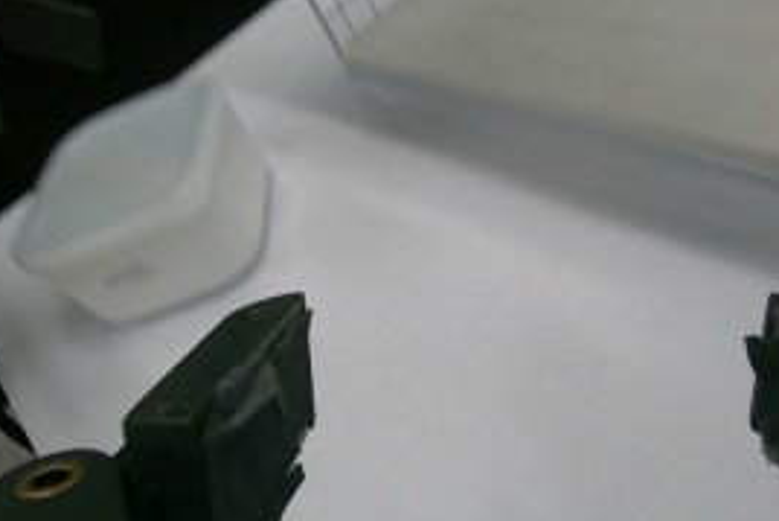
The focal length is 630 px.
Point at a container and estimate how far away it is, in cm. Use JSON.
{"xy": [146, 216], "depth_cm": 29.5}
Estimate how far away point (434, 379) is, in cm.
26.2
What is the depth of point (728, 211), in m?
0.262
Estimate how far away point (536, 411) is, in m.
0.237
